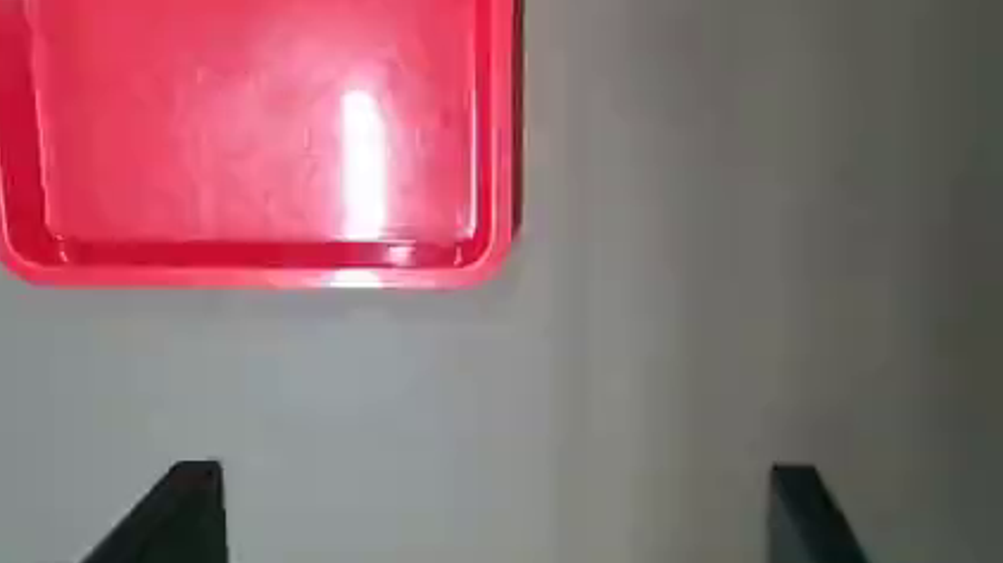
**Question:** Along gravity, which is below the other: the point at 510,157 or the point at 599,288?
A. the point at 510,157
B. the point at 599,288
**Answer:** B

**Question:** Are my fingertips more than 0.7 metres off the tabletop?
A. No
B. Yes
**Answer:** A

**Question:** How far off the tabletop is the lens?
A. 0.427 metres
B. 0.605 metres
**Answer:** B

